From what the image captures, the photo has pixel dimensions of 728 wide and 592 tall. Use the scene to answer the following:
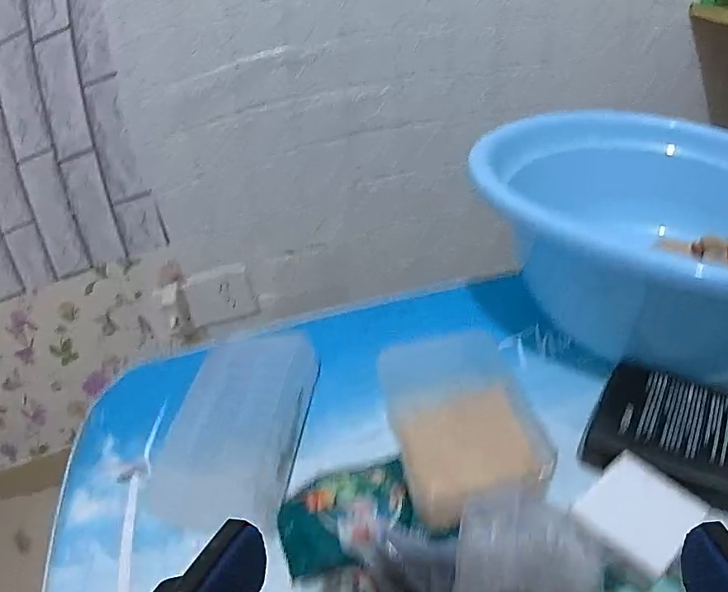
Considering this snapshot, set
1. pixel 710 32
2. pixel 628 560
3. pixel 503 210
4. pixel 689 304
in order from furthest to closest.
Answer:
pixel 710 32
pixel 503 210
pixel 689 304
pixel 628 560

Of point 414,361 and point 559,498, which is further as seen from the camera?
point 414,361

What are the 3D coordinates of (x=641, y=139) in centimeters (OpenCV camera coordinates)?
(20.5, -13.0, 33.6)

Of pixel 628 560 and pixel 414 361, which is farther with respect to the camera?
pixel 414 361

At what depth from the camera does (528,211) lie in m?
0.20

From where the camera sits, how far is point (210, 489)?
0.658 feet

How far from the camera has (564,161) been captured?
0.34m

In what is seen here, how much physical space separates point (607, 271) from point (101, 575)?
0.913 feet

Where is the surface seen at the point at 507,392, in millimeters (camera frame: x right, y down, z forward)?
(66, 45, 226)

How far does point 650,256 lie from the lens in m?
0.17

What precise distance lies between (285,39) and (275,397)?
0.56 m

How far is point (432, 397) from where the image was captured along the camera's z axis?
225 mm

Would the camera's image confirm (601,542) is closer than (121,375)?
Yes

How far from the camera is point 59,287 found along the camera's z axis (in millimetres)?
753

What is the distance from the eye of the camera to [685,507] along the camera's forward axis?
0.15m

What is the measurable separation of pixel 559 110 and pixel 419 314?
0.58 metres

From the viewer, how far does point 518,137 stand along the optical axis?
32.0 cm

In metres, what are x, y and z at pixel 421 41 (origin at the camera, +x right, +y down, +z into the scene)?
(0.063, -0.362, 0.652)

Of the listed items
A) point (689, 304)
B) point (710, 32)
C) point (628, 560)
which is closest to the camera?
point (628, 560)

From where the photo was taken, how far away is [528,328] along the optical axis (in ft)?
0.95

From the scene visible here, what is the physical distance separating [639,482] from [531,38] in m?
0.69

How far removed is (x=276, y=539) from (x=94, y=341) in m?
0.76

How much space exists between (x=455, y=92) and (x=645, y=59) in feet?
1.10
